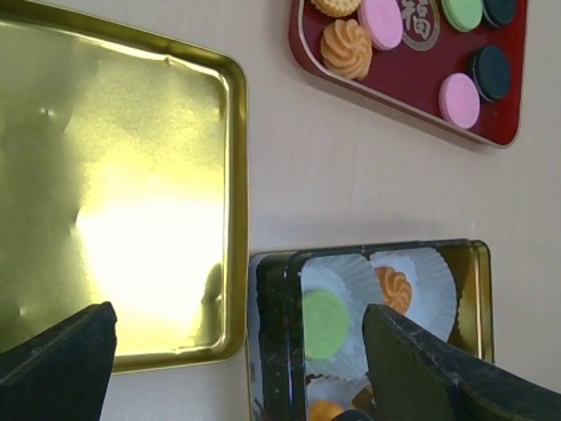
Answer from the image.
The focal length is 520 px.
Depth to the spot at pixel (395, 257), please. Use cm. Approximately 35.9 cm
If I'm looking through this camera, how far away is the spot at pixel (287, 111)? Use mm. Approximately 339 mm
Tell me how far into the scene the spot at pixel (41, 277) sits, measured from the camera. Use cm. Approximately 24.6 cm
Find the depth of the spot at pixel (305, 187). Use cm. Approximately 34.3 cm
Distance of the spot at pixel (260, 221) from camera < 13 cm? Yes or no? No
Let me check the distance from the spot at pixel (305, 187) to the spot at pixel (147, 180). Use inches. Approximately 4.2 in
